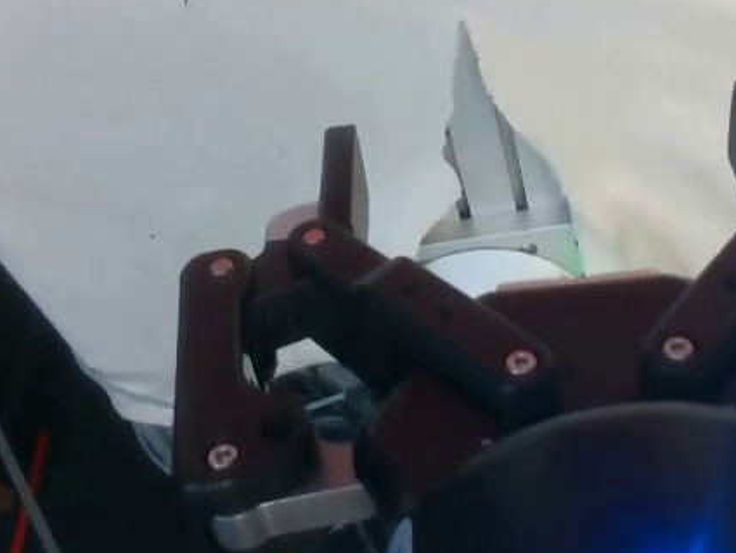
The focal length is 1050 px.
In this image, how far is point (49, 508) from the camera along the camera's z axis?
1.145 metres

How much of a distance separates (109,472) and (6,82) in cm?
60.3

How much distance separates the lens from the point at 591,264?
2.380 feet

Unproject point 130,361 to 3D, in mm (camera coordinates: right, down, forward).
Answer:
(-194, 70, 876)

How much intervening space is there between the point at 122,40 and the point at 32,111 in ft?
0.287

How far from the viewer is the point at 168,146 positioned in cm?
69.0

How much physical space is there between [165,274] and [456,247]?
0.220 meters

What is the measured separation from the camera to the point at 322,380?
2.828 ft

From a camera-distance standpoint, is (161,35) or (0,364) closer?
(161,35)

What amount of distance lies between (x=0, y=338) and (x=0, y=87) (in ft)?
1.579

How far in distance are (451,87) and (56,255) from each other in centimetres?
32.4

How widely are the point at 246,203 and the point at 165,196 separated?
5.5 cm

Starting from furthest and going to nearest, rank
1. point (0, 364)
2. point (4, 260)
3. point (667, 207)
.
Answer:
point (0, 364)
point (4, 260)
point (667, 207)

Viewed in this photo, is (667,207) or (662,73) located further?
(667,207)

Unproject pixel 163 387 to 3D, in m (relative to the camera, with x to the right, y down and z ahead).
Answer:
(-0.173, 0.094, 0.902)

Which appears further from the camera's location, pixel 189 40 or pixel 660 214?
pixel 660 214

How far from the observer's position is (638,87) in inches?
24.94

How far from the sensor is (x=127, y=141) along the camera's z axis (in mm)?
688

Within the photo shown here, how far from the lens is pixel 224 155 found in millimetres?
693

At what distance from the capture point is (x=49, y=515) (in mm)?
1141

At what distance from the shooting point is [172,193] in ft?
2.373

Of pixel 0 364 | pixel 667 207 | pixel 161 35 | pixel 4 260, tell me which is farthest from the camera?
pixel 0 364

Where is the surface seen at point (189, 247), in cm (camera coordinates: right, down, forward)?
(-12.8, -2.1, 76.6)
